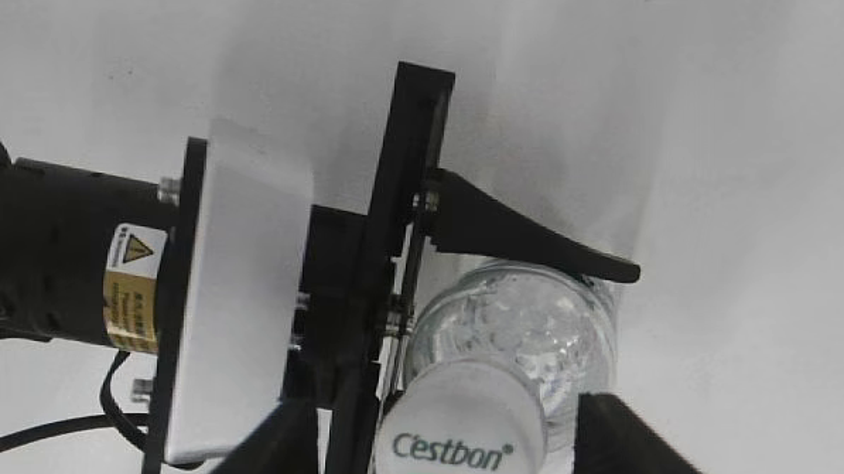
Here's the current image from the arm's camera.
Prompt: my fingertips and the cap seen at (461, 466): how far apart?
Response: approx 1.0 cm

